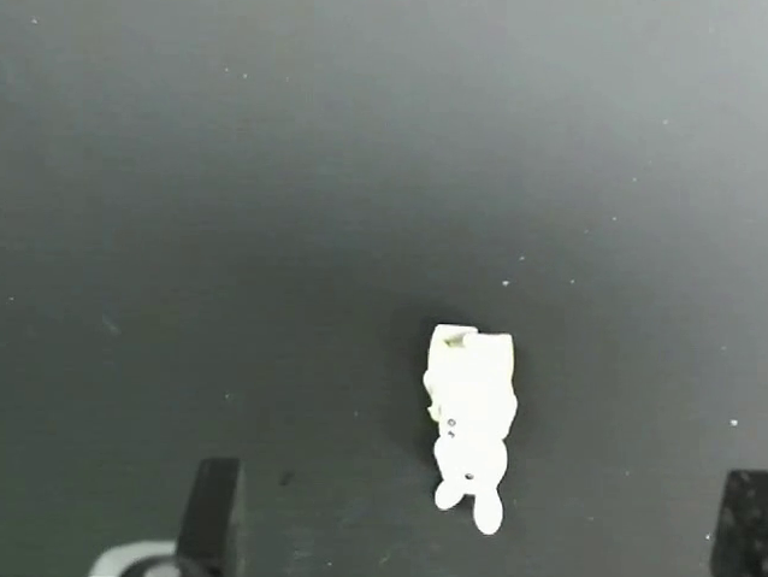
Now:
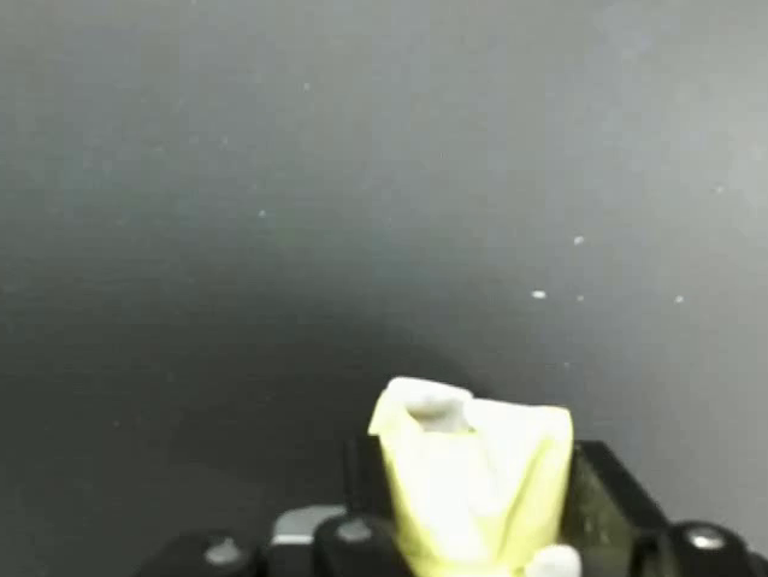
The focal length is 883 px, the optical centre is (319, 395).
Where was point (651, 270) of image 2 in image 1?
[562, 263]
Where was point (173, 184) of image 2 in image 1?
[345, 239]
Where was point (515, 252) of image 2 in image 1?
[498, 258]
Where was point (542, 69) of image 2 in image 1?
[503, 179]
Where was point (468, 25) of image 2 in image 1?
[468, 164]
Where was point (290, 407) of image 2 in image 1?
[401, 331]
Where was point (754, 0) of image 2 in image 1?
[597, 143]
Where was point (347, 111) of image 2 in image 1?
[418, 203]
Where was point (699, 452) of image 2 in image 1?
[594, 345]
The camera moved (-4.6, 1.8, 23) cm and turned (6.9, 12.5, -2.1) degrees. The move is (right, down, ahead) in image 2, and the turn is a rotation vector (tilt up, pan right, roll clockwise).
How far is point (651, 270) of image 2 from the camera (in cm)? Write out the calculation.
In image 1: (562, 263)
Lens distortion: small
Corrected for the turn = (562, 263) rotated by (-6.9, -12.5, 2.1) degrees = (364, 378)
Parallax in x = 364 - 651 = -287 px
Pixels from centre = 364 - 319 = 45 px
Depth = (focal length * move right - pixels from centre * move ahead) / parallax = (883 * (-4.6) - 45 * 23) / (-287) = (-4061.8 - 1035) / (-287) = -5096.8 / (-287) = 17.8 cm
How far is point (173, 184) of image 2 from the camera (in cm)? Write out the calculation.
In image 1: (345, 239)
Lens distortion: small
Corrected for the turn = (345, 239) rotated by (-6.9, -12.5, 2.1) degrees = (155, 343)
Parallax in y = 343 - 184 = 159 px
Pixels from centre = 343 - 395 = -52 px
Depth = (focal length * move down - pixels from centre * move ahead) / parallax = (883 * 1.8 - (-52) * 23) / 159 = (1589.4 - (-1196)) / 159 = 2785.4 / 159 = 17.5 cm
